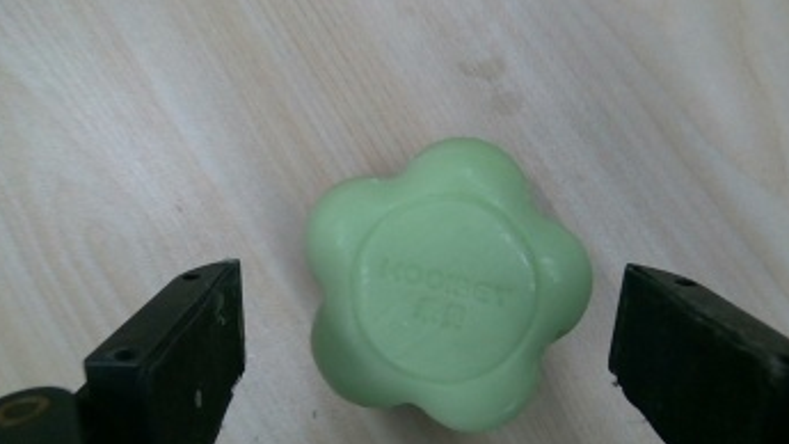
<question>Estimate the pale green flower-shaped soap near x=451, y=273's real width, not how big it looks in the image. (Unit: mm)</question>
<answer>55 millimeters.</answer>
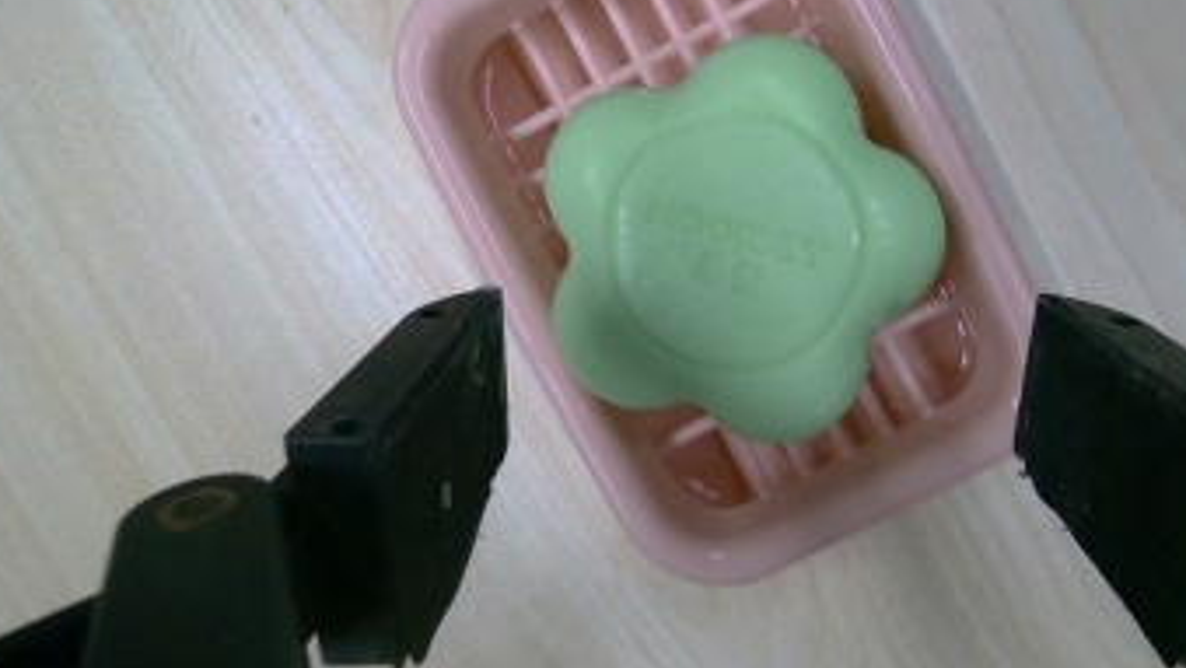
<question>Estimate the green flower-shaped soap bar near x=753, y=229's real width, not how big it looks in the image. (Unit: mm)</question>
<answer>58 millimeters.</answer>
